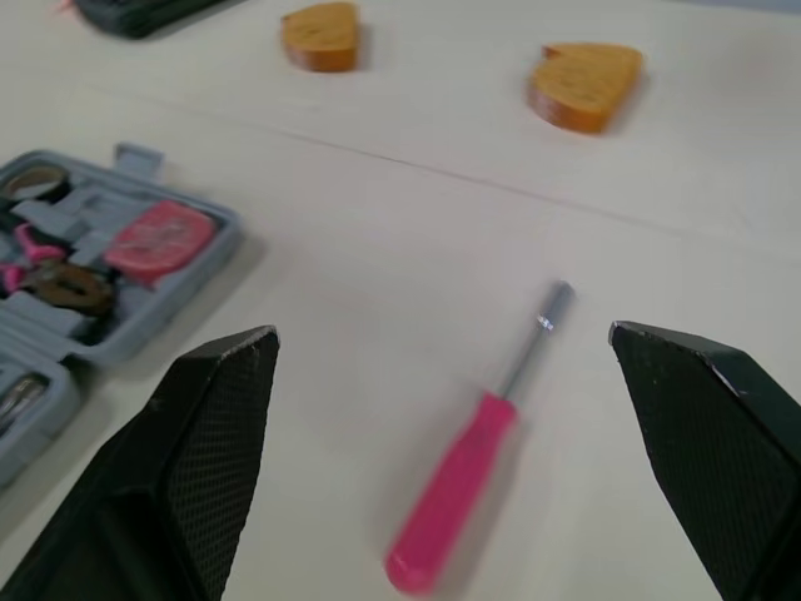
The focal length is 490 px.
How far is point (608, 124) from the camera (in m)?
0.380
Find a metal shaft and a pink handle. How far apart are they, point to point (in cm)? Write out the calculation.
Metal shaft: at (552, 312), depth ≈ 26.1 cm
Pink handle: at (421, 550), depth ≈ 17.9 cm
Difference across the image ≈ 11.3 cm
Depth difference = 26.1 - 17.9 = 8.2 cm
Straight-line distance = sqrt(difference across the image^2 + depth difference^2) = sqrt(11.3^2 + 8.2^2) = 14.0 cm
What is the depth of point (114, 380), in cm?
24.3
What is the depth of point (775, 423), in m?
0.061
